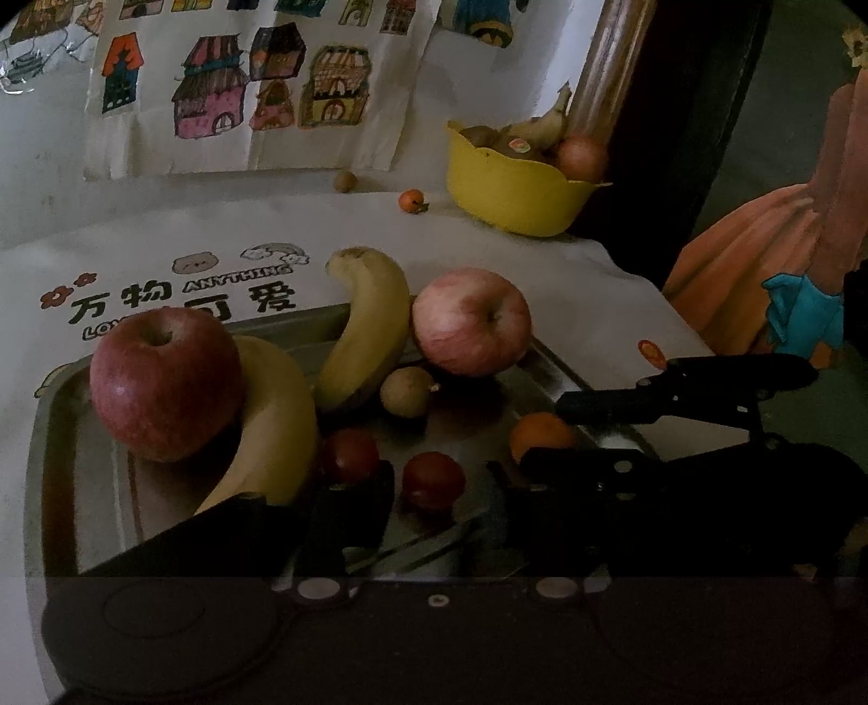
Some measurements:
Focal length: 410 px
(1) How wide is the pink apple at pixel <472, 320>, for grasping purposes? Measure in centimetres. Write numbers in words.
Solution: seven centimetres
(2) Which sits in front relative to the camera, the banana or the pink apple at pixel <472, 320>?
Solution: the banana
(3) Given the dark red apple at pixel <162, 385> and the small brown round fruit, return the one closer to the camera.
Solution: the dark red apple
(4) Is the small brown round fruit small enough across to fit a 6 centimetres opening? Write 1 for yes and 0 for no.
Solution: 1
